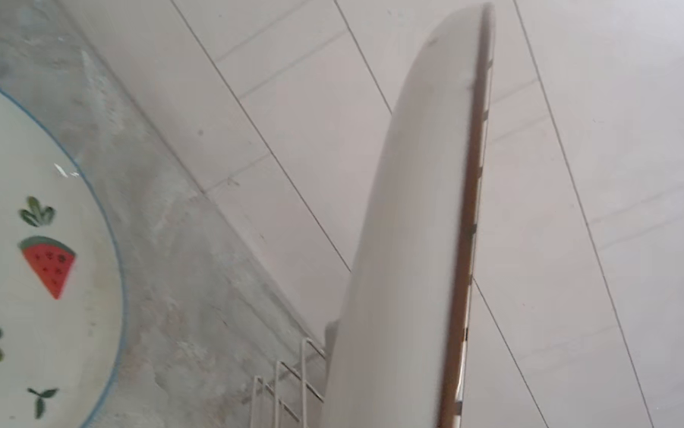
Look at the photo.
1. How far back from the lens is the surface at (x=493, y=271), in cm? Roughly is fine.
60
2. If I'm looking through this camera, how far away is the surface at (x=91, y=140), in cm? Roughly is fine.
38
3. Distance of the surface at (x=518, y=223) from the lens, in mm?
565
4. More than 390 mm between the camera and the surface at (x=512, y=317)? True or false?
true
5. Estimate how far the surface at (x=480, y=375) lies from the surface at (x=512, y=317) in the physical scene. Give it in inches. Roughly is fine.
4
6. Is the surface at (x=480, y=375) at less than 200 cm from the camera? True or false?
true
